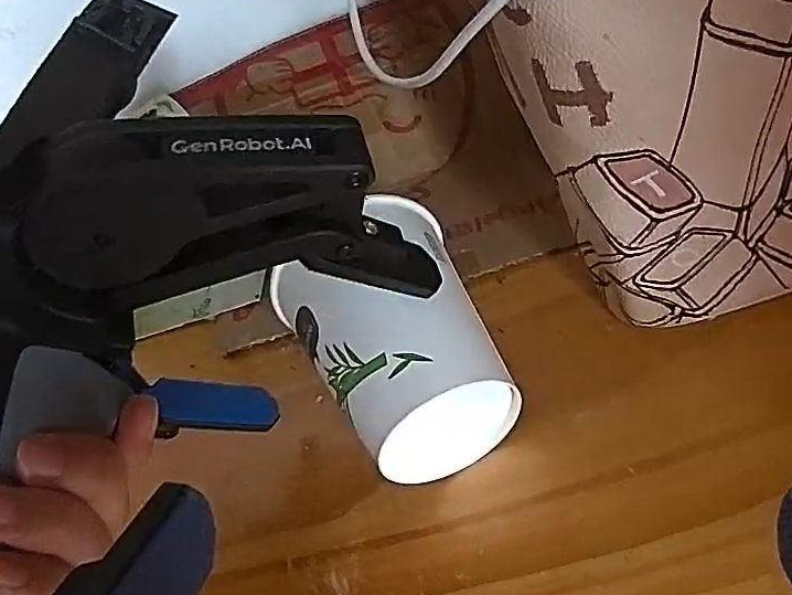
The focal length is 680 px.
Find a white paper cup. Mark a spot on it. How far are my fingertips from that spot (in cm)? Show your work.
Where the fingertips would meet: at (504, 476), depth ≈ 12.9 cm
White paper cup: at (418, 374), depth ≈ 20.4 cm
Ahead = object depth - fingertip depth = 20.4 - 12.9 = 7.5 cm
Right of the fingertips ≈ -2.5 cm
Down from the fingertips ≈ -1.1 cm
Straight-line distance = √(ahead² + right² + down²) = √(7.5² + (-2.5)² + (-1.1)²) = 8.0 cm
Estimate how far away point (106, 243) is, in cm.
13.4
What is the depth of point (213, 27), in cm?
27.7
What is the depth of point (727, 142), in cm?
18.5
